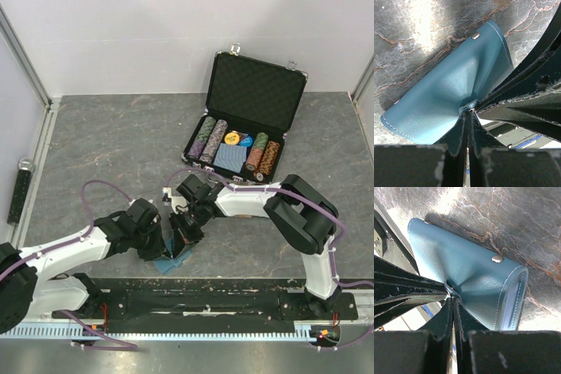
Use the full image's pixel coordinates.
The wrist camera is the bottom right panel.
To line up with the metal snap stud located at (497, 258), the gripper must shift right.
